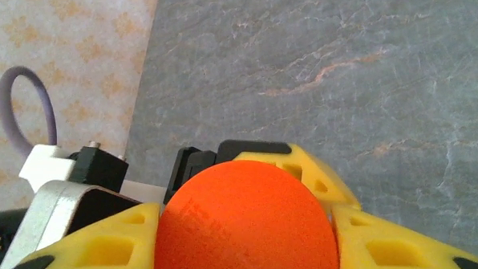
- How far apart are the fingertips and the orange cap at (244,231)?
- 1.3 cm
